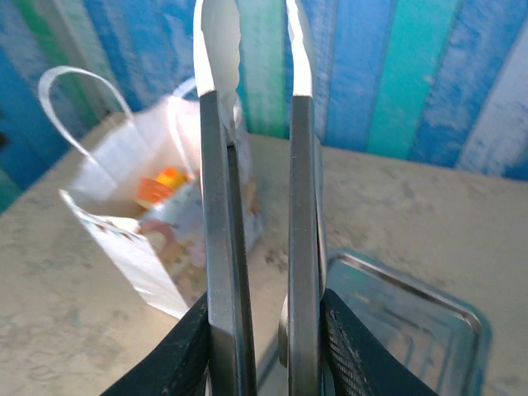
In the left-right direction, the bag at (157, 138) is displaced from the claw by 6.2 inches to the left.
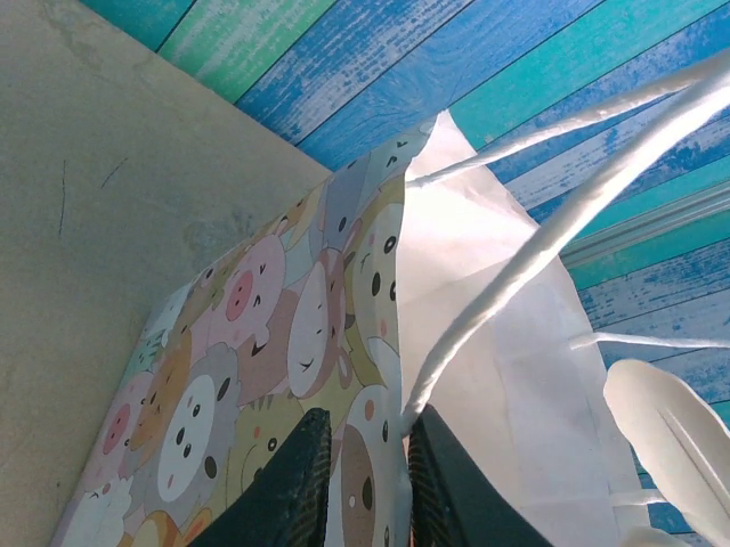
In the left-right direction, the gift bag at (323, 312) is displaced from the claw by 0.6 inches to the left.
